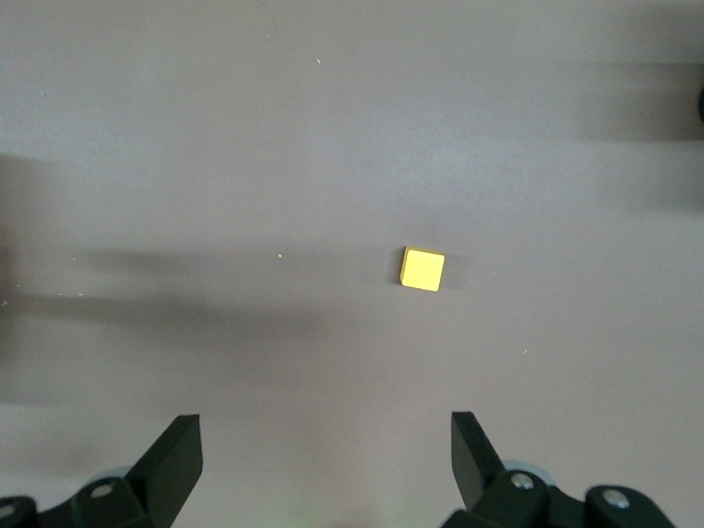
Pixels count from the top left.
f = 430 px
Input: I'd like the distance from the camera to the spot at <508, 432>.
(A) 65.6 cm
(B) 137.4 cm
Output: (A)
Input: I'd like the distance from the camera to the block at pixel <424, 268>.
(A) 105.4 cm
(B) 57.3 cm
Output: (B)
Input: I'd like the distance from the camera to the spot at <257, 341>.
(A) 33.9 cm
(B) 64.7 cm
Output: (B)
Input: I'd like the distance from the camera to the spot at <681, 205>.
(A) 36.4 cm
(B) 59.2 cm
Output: (B)
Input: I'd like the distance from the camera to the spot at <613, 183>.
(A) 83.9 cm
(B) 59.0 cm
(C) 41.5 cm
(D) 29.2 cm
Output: (B)
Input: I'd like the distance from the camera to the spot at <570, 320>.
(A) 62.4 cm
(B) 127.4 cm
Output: (A)
